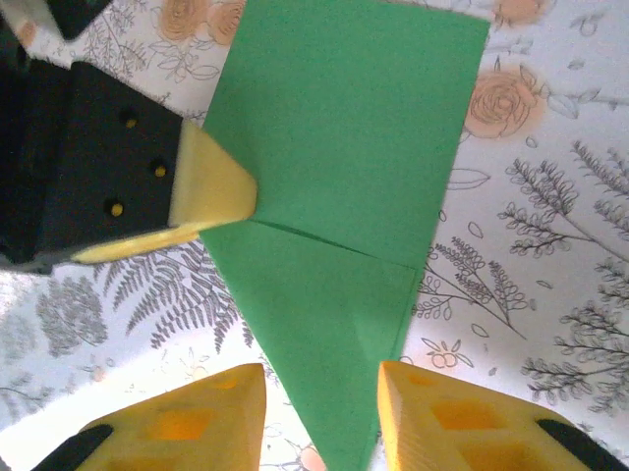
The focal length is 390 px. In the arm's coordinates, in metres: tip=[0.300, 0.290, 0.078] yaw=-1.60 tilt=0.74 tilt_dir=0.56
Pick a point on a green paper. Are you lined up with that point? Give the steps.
Green paper: at (333, 295)
Going straight down, the gripper lands at: (392, 348)
Offset right in the picture ≈ -0.023 m
Offset up in the picture ≈ 0.020 m
Picture right, in the arm's axes = (cos(yaw), sin(yaw)) = (cos(-1.60), sin(-1.60)) = (-0.029, -1.000)
Picture up, in the arm's axes = (-sin(yaw), cos(yaw)) = (1.000, -0.029)
Move = offset right × picture right + offset up × picture up = -0.023 × (-0.029, -1.000) + 0.020 × (1.000, -0.029) = (0.021, 0.022) m
Goal = tip + move = (0.300, 0.290) + (0.021, 0.022) = (0.321, 0.312) m
Distance to move = √(0.021² + 0.022²) = 0.030 m
Lined up (within 0.02 m)? 0.030 ≥ 0.02, so no
